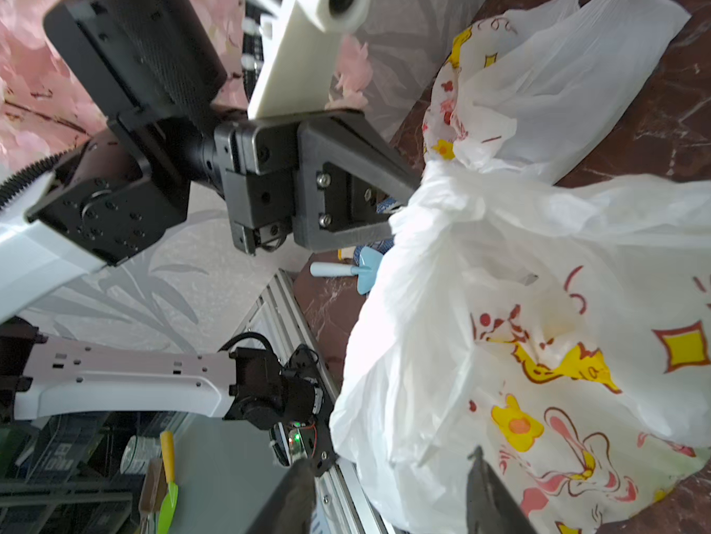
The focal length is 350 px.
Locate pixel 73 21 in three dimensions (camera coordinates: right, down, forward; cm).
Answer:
(-13.8, -11.3, 19.1)

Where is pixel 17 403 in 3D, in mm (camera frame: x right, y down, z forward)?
(-308, 118, 353)

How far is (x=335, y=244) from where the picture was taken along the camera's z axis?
203mm

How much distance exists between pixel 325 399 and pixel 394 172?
0.442 metres

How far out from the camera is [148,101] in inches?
8.64

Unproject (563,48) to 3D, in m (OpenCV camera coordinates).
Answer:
(0.251, -0.244, 0.408)

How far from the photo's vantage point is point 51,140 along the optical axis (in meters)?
0.380

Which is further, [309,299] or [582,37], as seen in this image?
[309,299]

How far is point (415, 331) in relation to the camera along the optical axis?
0.125m

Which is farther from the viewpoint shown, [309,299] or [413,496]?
[309,299]

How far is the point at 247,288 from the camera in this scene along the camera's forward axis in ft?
2.642

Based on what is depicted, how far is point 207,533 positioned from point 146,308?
15.88 inches

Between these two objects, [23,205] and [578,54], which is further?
[578,54]

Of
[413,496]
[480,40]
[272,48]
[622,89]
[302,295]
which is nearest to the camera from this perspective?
[413,496]

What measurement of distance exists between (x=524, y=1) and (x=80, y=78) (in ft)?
2.036

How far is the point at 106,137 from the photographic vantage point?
0.264m

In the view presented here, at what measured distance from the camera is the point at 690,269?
0.140 m

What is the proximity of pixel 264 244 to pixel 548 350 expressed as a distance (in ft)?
0.543

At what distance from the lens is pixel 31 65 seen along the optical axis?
0.367 m

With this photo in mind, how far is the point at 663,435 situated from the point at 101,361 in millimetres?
477

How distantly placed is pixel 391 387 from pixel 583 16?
1.617 ft

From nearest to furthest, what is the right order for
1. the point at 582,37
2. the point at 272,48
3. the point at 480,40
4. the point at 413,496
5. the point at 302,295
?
the point at 413,496, the point at 272,48, the point at 582,37, the point at 480,40, the point at 302,295

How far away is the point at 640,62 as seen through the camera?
34.3 cm
